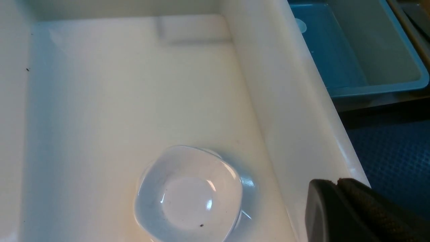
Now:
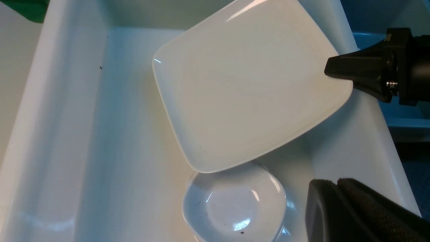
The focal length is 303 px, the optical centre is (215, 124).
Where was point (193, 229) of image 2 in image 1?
[148, 232]
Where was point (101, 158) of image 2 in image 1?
[39, 170]
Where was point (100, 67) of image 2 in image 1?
[27, 69]
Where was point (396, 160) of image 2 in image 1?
[340, 133]
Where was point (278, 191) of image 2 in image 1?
[233, 177]
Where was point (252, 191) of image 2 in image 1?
[208, 181]
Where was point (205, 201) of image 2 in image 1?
[160, 200]
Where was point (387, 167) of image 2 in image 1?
[331, 142]
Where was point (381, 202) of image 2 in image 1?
on the gripper
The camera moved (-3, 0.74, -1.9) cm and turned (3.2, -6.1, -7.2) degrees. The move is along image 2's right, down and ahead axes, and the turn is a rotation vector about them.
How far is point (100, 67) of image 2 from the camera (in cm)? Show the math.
Same point in image 1: (27, 69)
Lens distortion: small
Corrected for the turn = (27, 69) rotated by (-3.2, 6.1, 7.2) degrees = (77, 69)
Disparity in x = 77 - 100 = -23 px
Pixels from centre = 77 - 215 = -138 px
Depth = (focal length × move right - pixels from centre × move ahead) / disparity = (303 × (-3) - (-138) × (-1.9)) / (-23) = (-909 - 262.2) / (-23) = -1171.2 / (-23) = 50.9 cm
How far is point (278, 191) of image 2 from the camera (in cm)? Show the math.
Same point in image 1: (233, 177)
Lens distortion: small
Corrected for the turn = (233, 177) rotated by (-3.2, 6.1, 7.2) degrees = (258, 199)
Disparity in x = 258 - 278 = -20 px
Pixels from centre = 258 - 215 = 43 px
Depth = (focal length × move right - pixels from centre × move ahead) / disparity = (303 × (-3) - 43 × (-1.9)) / (-20) = (-909 - (-81.7)) / (-20) = -827.3 / (-20) = 41.4 cm
